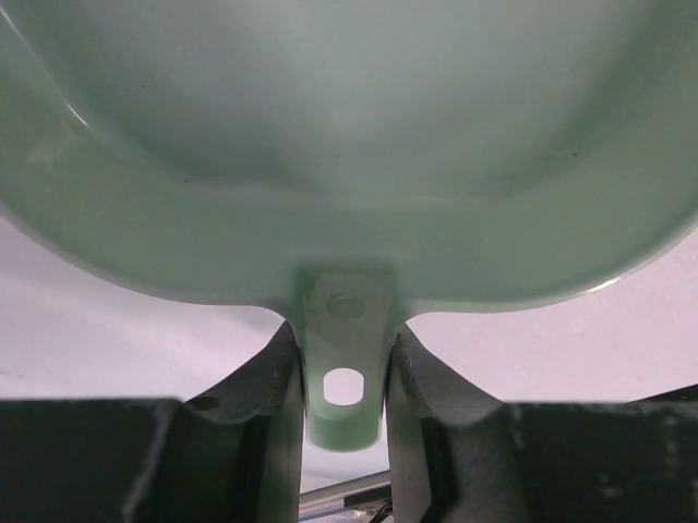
Compute the depth of the point at (642, 388) in camera coordinates. Give it in centimetres.

The point at (642, 388) appears at a camera distance of 28 cm.

20 cm: is the point at (94, 183) farther than that from the camera?

No.

Give an estimate of the distance between the point at (642, 388) and the point at (94, 183). Give it in centimetres.

The 3D distance between the point at (642, 388) and the point at (94, 183) comes to 33 cm.

